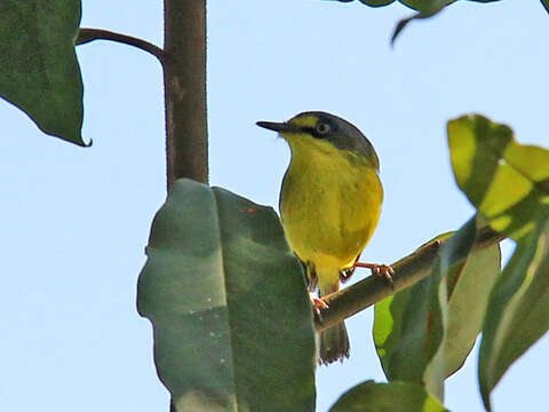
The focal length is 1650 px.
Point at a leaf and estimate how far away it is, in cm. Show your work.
Location: (436, 323)
Opposite edges: (392, 380), (475, 220)
Span in pixels = sqrt((475 - 392)**2 + (380 - 220)**2) = 180 px
Actual span ~ 5.6 cm
Depth = focal length * actual span / span in pixels = 1650 * 5.6 / 180 = 51.3 cm
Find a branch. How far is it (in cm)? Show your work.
Location: (383, 288)
Opposite edges: (315, 321), (491, 229)
Span in pixels = sqrt((491 - 315)**2 + (321 - 229)**2) = 199 px
Actual span ~ 7.5 cm
Depth = focal length * actual span / span in pixels = 1650 * 7.5 / 199 = 62.2 cm
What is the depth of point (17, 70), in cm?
60.8
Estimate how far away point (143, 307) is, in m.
0.537
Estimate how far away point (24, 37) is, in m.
0.611
